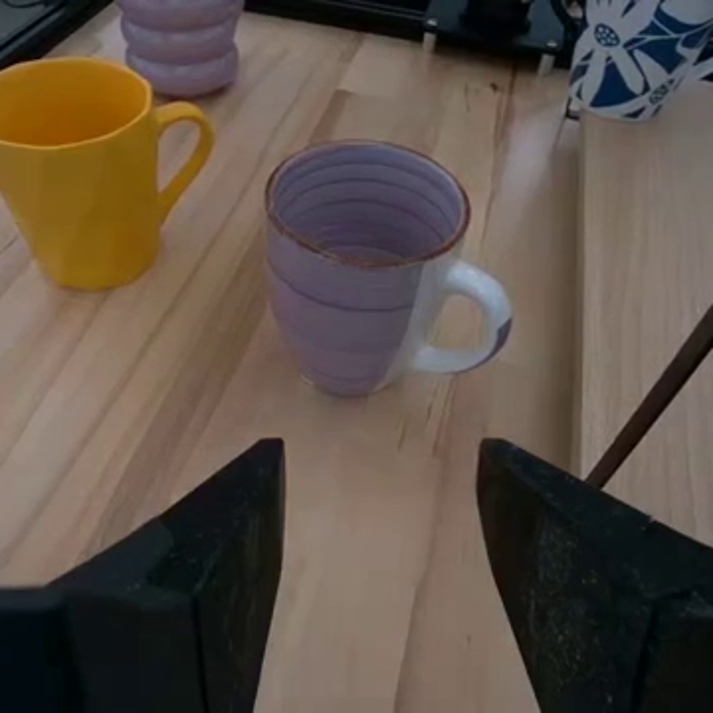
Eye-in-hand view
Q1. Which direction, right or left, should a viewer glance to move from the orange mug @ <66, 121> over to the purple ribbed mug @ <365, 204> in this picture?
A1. Right.

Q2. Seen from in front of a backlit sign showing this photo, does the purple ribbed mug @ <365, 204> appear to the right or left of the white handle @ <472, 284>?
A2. Left.

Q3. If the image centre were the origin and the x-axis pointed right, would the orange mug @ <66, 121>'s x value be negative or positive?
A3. Negative.

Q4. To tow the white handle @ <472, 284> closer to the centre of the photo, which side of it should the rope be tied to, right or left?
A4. Left.

